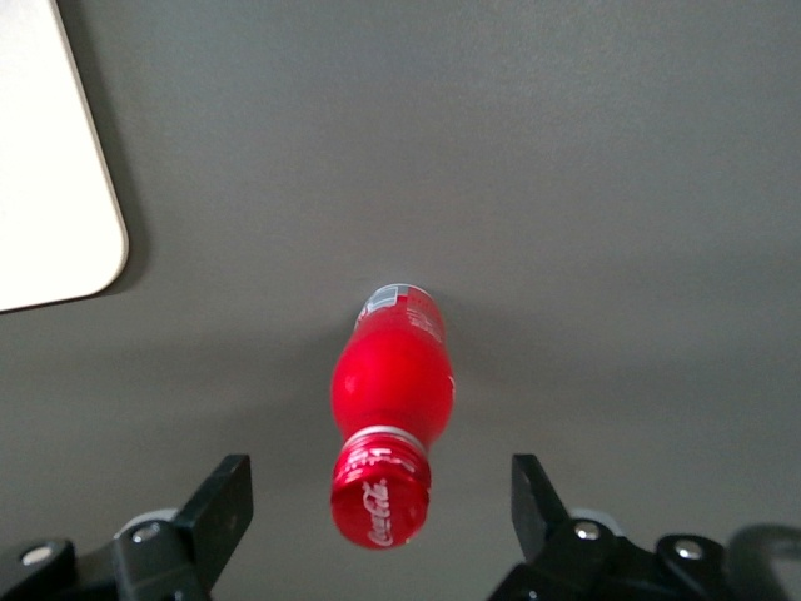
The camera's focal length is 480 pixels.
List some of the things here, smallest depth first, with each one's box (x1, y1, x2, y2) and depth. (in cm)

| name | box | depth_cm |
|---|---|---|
| red coca-cola bottle | [330, 284, 454, 550] | 16.6 |
| white rectangular board | [0, 0, 128, 311] | 28.3 |

